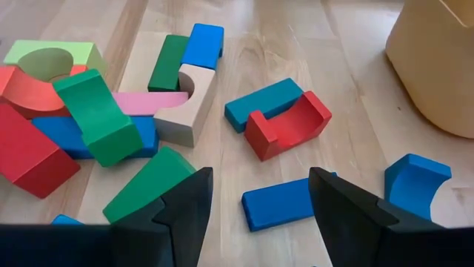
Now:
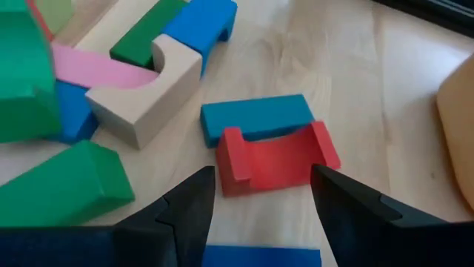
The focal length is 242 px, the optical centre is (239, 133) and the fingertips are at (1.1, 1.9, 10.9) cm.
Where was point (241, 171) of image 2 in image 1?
[271, 138]
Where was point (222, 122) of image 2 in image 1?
[243, 112]
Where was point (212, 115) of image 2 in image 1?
[234, 109]
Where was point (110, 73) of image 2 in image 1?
[156, 101]
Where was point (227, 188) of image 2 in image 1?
[262, 155]
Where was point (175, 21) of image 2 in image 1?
[187, 52]
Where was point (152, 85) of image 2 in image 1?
[193, 99]
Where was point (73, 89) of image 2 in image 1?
[141, 118]
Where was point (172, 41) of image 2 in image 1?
[191, 66]
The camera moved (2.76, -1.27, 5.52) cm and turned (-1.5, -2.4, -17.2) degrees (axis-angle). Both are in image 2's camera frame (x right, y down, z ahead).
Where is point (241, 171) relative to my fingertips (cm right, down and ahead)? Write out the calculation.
Match in image 1: (271, 138)
Lens distortion: small
Without the rotation = (271, 138) rotated by (1.5, 2.4, 17.2) degrees = (279, 143)
Disparity in x = 279 - 241 = 38 px
Pixels from centre = 279 - 239 = 40 px
Depth = (focal length * move right - pixels from centre * move ahead) / disparity = (242 * 2.76 - 40 * 5.52) / 38 = (667.92 - 220.8) / 38 = 447.12 / 38 = 11.8 cm
Right of the camera = (x - centre x) * depth / focal length = (241 - 239) * 11.8 / 242 = 0.1 cm
Down from the camera = (y - centre y) * depth / focal length = (171 - 133) * 11.8 / 242 = 1.9 cm
Offset = (right, down, depth) - fingertips = (0.1, 1.9, 11.8) - (1.1, 1.9, 10.9) = (-1.0, 0.0, 0.9) cm
Would closing now pinch that exact spot? maybe
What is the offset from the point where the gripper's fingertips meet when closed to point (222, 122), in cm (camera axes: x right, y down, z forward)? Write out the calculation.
Match in image 1: (243, 112)
Lens distortion: small
Without the rotation = (243, 112) rotated by (1.5, 2.4, 17.2) degrees = (260, 109)
Disparity in x = 260 - 222 = 38 px
Pixels from centre = 260 - 239 = 21 px
Depth = (focal length * move right - pixels from centre * move ahead) / disparity = (242 * 2.76 - 21 * 5.52) / 38 = (667.92 - 115.92) / 38 = 552 / 38 = 14.5 cm
Right of the camera = (x - centre x) * depth / focal length = (222 - 239) * 14.5 / 242 = -1.0 cm
Down from the camera = (y - centre y) * depth / focal length = (122 - 133) * 14.5 / 242 = -0.7 cm
Offset = (right, down, depth) - fingertips = (-1.0, -0.7, 14.5) - (1.1, 1.9, 10.9) = (-2.1, -2.6, 3.6) cm
Would closing now pinch that exact spot? no
